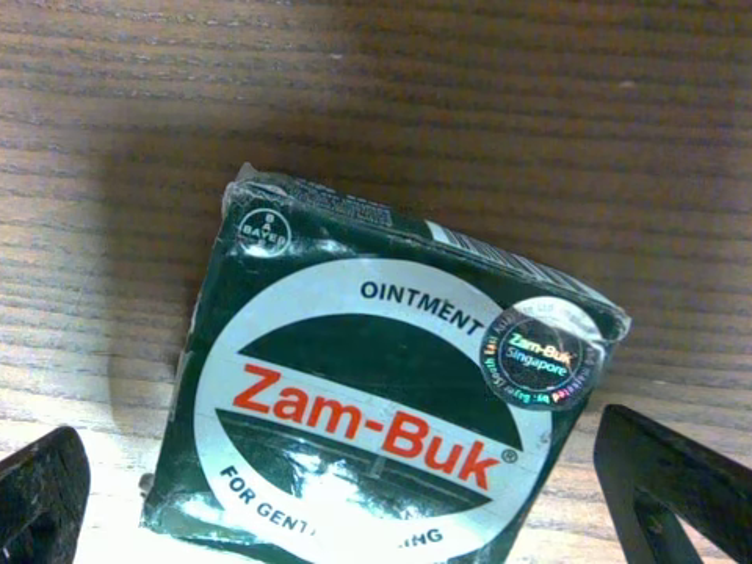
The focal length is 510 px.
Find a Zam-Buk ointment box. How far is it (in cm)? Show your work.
Location: (379, 390)
Edges: (187, 344), (560, 450)
Size in pixels = √((560 − 187)² + (450 − 344)²) = 388 px
Real size ≈ 6.6 cm
Distance from the camera = focal length × real size ÷ size in pixels = 510 × 6.6 ÷ 388 = 8.7 cm
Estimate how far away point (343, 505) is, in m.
0.090
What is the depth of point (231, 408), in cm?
8.7
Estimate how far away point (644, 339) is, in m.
0.101
